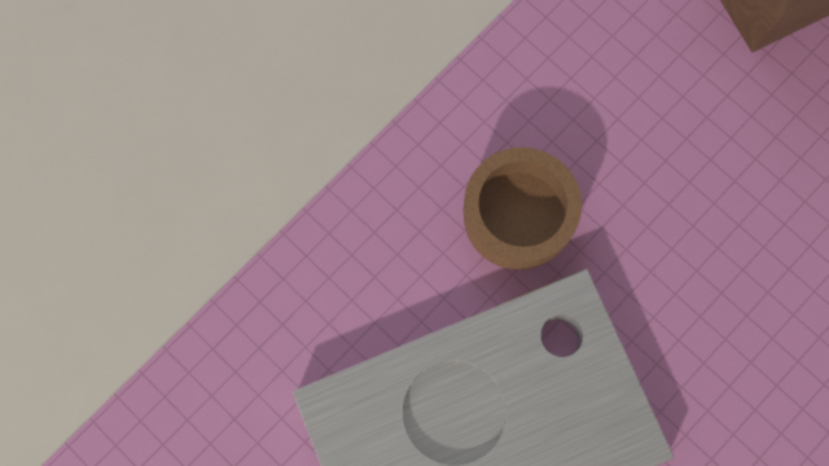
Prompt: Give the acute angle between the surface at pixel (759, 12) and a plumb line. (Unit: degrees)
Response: 0

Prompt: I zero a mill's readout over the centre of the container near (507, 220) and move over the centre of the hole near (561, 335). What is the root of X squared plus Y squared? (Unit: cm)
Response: 4.1

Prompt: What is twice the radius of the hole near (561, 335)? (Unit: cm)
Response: 1.3

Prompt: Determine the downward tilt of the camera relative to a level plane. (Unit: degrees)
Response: 78

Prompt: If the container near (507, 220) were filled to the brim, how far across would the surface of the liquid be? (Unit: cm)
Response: 2.7

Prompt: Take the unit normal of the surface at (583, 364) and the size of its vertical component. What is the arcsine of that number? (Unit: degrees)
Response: 90

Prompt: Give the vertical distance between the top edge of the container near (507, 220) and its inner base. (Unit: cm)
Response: 1.3

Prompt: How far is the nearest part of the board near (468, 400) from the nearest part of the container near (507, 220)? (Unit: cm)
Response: 0.7

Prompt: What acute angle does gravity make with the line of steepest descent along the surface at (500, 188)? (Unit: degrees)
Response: 89

